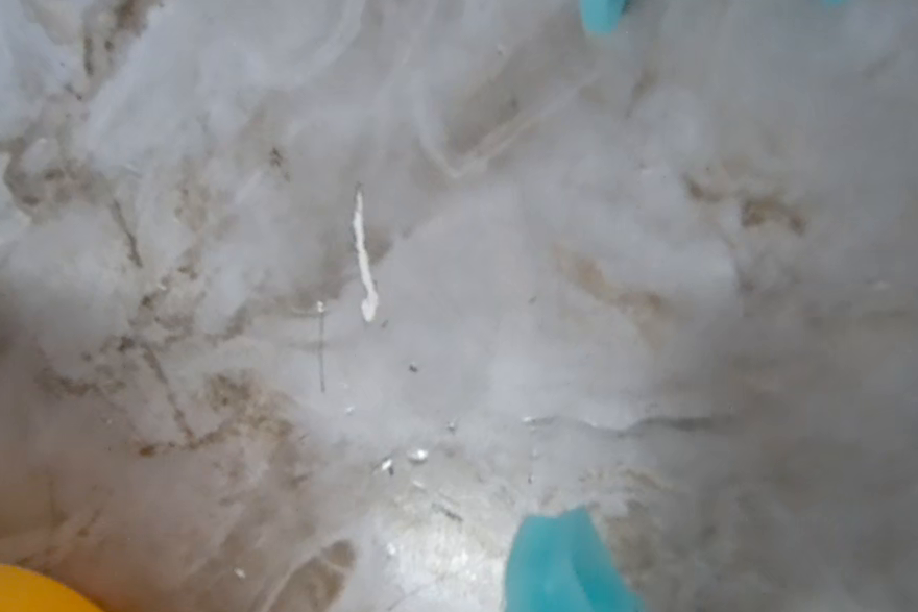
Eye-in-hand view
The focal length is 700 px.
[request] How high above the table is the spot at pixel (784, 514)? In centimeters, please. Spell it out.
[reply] zero centimetres
